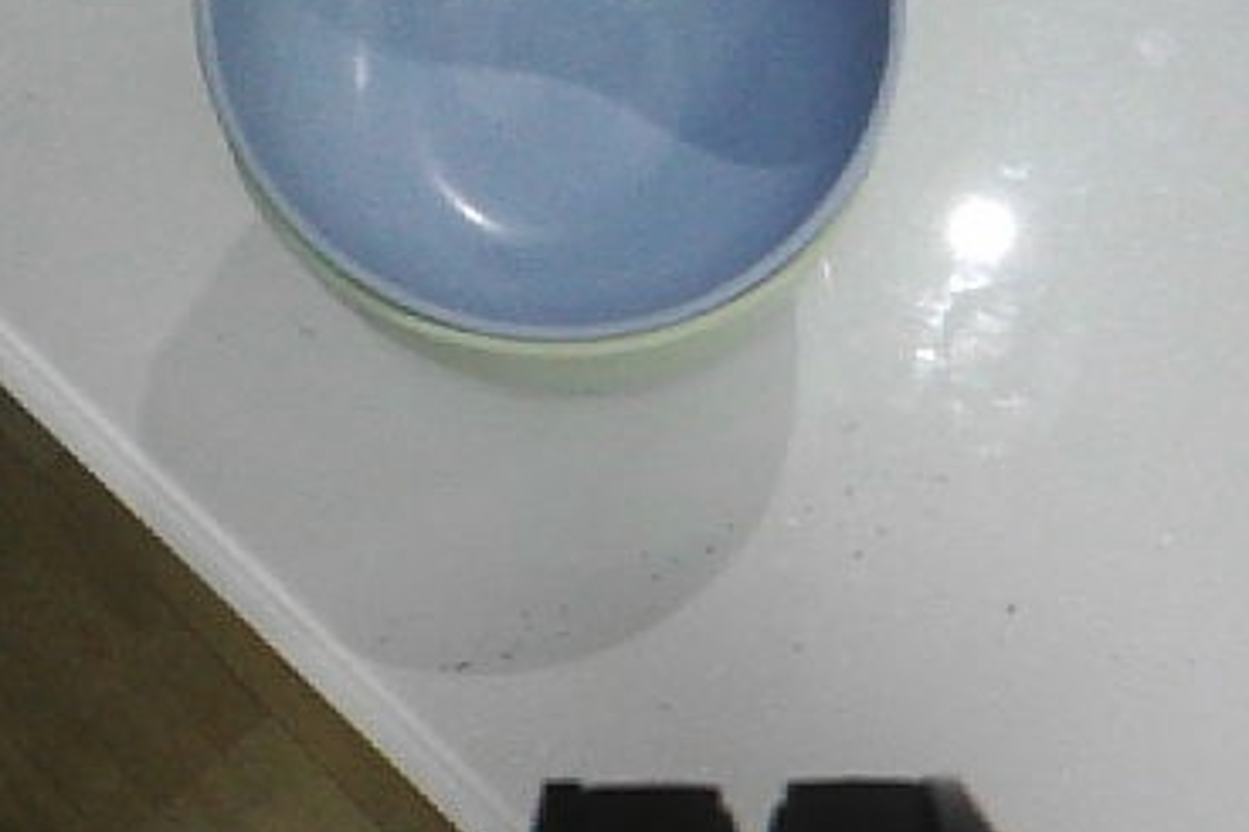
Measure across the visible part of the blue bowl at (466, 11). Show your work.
True span ≈ 13.3 cm
Endpoints: (198, 11), (894, 11)
Apparent span = 894 − 198 = 696 px
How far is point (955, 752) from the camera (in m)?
0.343
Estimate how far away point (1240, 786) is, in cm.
34.3
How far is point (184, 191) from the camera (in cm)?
38.5
